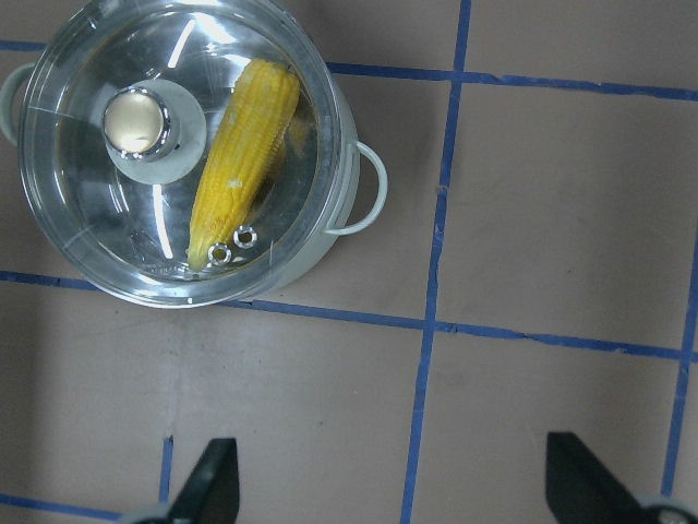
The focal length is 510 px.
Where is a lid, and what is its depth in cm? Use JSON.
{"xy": [103, 124], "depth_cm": 30.7}
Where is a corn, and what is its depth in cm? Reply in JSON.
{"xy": [260, 109], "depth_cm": 39.6}
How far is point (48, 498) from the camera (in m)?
0.53
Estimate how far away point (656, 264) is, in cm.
46.5
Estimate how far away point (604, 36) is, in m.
0.46
